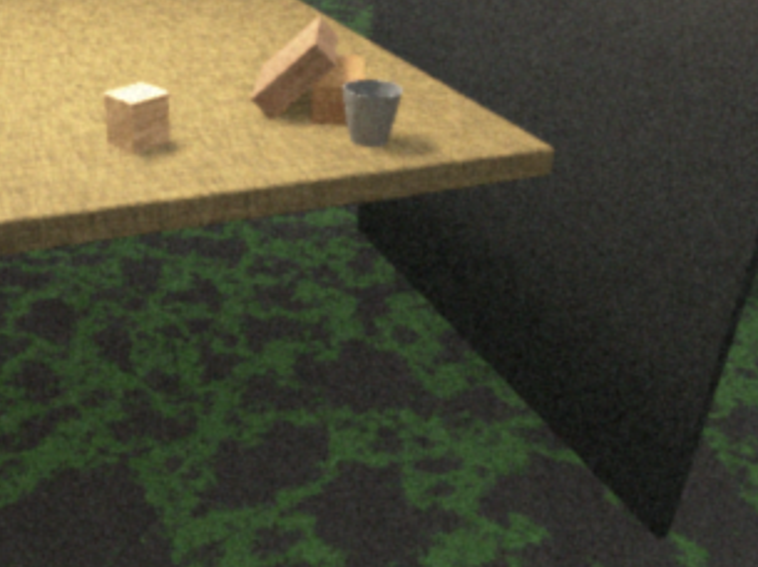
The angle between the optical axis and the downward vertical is 59 deg.
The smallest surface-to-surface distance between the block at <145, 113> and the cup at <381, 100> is 16.3 cm.
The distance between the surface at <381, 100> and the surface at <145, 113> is 21.4 cm.
